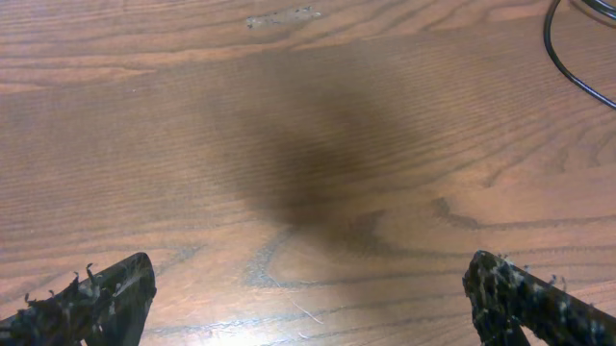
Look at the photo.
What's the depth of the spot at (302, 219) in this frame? 27.1 cm
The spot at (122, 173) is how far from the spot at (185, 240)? 8.6 cm
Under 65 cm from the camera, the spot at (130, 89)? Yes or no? yes
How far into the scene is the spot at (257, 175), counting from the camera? 28.2 cm
